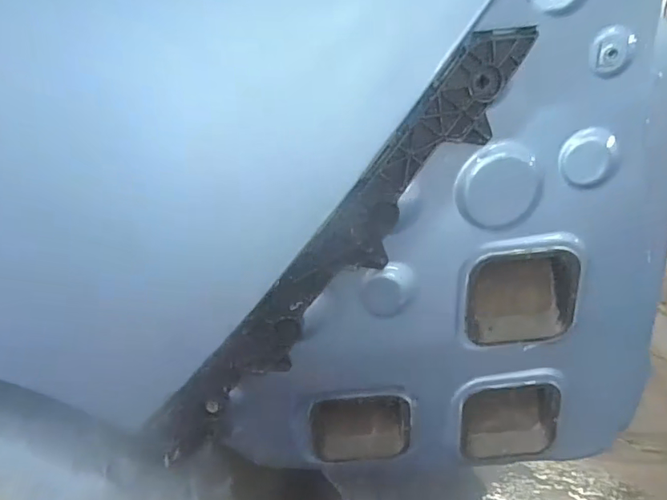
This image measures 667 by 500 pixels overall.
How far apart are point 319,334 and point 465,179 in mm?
161

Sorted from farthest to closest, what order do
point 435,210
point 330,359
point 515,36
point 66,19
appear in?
point 66,19 → point 330,359 → point 435,210 → point 515,36

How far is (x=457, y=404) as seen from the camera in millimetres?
449

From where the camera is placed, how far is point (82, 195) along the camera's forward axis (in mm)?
839

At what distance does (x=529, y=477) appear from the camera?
47.12 inches

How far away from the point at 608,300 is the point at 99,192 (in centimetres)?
78.3

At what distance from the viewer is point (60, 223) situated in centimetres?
83.8

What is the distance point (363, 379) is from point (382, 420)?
73mm

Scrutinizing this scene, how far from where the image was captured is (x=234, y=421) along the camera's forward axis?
423mm

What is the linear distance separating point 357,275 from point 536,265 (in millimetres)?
168

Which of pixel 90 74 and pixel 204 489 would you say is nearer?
pixel 204 489

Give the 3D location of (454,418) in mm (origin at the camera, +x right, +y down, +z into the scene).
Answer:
(109, 153, 454)

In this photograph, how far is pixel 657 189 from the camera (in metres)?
0.41

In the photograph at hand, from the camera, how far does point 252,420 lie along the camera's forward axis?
0.43m

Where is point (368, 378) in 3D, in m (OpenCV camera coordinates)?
(0.030, 0.112, 0.433)

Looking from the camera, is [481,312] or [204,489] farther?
[204,489]

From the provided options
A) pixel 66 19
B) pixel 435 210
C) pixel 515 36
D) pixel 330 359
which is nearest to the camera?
pixel 515 36

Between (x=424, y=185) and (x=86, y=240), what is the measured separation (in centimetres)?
71.2

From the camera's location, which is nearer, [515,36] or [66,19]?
[515,36]

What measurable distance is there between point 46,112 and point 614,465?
1.43m

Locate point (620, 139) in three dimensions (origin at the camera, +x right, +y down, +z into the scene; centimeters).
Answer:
(21.5, -8.3, 38.1)

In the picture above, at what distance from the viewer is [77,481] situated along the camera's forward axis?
0.46 m

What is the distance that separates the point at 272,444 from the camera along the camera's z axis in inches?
17.74
